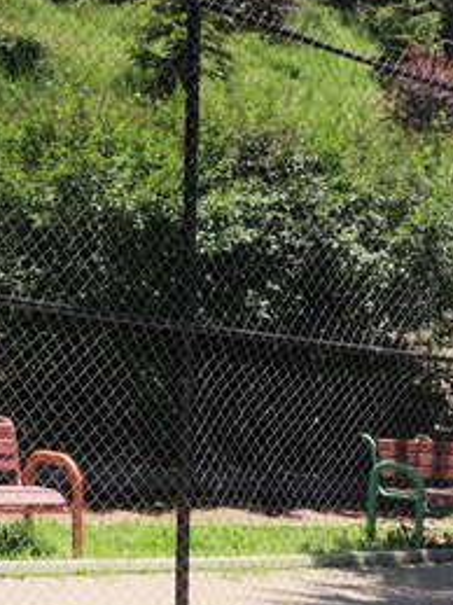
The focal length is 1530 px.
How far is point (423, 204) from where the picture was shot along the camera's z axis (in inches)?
593

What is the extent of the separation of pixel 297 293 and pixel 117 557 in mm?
4335

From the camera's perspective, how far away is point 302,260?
1435 cm

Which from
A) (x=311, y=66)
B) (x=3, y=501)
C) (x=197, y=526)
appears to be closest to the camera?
(x=3, y=501)

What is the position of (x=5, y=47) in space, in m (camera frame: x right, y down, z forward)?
(-2.96, -3.42, 20.44)

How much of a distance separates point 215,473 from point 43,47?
8367 mm

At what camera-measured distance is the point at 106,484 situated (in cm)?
1345

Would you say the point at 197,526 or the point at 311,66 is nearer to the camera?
the point at 197,526

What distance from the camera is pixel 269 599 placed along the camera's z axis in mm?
9568

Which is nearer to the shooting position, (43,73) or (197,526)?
(197,526)

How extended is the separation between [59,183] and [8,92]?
5.12 m

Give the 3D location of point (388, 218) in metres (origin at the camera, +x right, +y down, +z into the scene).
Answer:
(1.59, -0.83, 15.13)

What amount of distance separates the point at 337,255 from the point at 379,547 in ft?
10.5

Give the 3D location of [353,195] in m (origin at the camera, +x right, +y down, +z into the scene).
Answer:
(1.23, -1.04, 14.86)

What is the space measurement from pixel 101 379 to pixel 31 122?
272 cm

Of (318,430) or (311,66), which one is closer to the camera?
(318,430)

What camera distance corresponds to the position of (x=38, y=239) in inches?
546

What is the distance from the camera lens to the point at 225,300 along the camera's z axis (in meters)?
14.3

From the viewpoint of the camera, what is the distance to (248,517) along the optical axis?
13.7 meters

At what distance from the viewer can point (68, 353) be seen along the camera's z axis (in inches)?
538

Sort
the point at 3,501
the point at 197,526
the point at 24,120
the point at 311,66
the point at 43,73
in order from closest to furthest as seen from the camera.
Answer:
1. the point at 3,501
2. the point at 197,526
3. the point at 24,120
4. the point at 43,73
5. the point at 311,66

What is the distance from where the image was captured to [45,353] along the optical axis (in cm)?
1366

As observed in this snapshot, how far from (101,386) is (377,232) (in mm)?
3136
